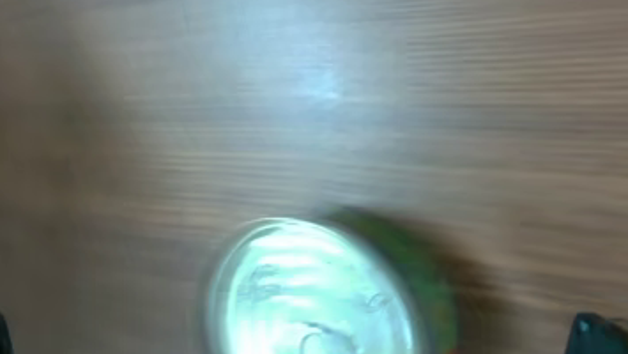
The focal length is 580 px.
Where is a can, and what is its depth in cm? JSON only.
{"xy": [331, 333], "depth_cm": 17.1}
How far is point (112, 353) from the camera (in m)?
0.269
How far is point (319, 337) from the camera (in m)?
0.173
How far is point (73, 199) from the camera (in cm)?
28.1
